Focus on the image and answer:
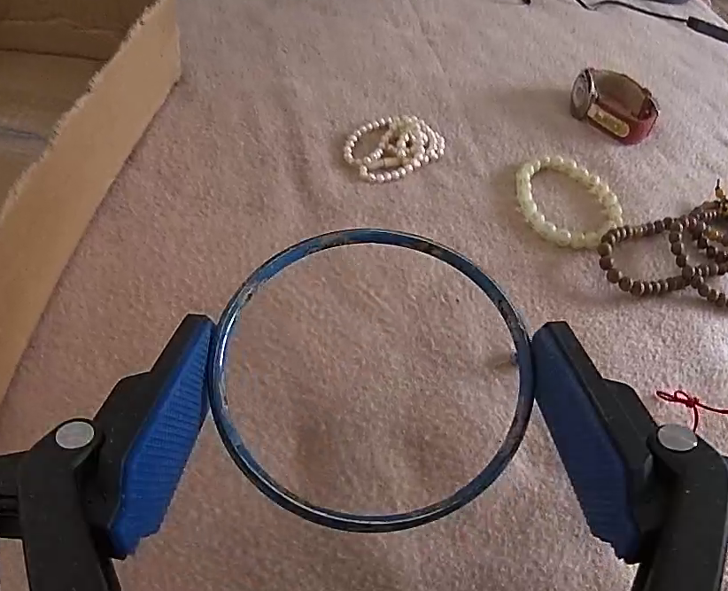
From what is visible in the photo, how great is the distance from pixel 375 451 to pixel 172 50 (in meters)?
0.22

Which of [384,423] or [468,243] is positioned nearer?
[384,423]

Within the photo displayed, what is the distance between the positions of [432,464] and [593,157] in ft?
0.66

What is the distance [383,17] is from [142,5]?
17.5 centimetres

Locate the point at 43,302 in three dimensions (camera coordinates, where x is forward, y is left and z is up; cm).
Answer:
(18.2, 12.1, -0.8)

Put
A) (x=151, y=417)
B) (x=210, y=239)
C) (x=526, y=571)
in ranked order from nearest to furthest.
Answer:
(x=151, y=417)
(x=526, y=571)
(x=210, y=239)

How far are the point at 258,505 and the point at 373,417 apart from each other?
5.0 cm

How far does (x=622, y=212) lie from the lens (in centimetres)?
25.7

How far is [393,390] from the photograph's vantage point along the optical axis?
0.19 meters

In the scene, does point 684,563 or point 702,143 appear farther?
point 702,143

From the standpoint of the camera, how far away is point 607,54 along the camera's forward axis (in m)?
0.36

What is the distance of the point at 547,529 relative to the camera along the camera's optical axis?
168 millimetres

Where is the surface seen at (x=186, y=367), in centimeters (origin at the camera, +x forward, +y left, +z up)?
(10.0, 3.3, -1.5)

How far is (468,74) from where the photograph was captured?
0.32 metres

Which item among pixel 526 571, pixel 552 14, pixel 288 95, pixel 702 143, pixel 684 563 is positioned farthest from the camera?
pixel 552 14

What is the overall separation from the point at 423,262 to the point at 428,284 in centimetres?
1.1

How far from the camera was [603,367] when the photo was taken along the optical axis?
20.6 centimetres

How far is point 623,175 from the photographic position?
275mm

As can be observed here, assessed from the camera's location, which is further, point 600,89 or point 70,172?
point 600,89

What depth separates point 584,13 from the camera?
1.323ft

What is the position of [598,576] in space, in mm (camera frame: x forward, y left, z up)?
(159, -78, -101)

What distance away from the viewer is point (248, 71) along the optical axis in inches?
11.44

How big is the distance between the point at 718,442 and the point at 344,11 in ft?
1.15
